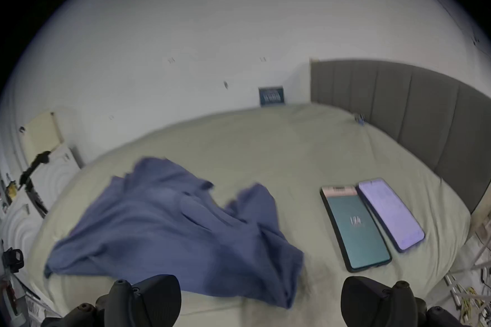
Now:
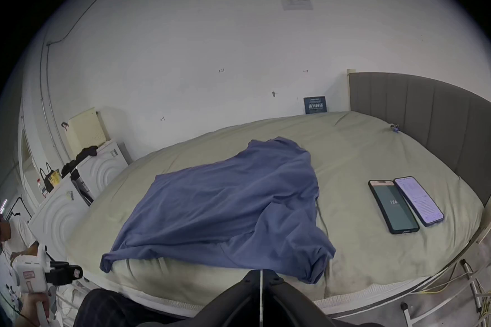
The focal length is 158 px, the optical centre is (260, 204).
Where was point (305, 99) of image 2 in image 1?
[260, 90]
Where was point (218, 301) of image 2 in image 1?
on the gripper
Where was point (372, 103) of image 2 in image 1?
[335, 93]
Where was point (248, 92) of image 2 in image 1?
[198, 83]
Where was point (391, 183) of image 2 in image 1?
[353, 190]
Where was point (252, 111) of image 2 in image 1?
[202, 104]
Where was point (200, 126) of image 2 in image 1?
[147, 123]
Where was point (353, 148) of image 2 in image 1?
[305, 143]
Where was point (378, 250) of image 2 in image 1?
[324, 303]
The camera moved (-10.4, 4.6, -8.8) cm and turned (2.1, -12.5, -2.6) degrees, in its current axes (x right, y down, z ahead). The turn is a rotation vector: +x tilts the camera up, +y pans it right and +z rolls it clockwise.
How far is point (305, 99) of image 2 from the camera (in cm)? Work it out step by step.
Match in image 1: (260, 90)
Lens distortion: too large to triangulate
Depth by eye ≈ 101.2 cm
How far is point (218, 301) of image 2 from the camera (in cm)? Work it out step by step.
Match in image 1: it moves with the camera, so can't triangulate
Depth by eye ≈ 6.8 cm
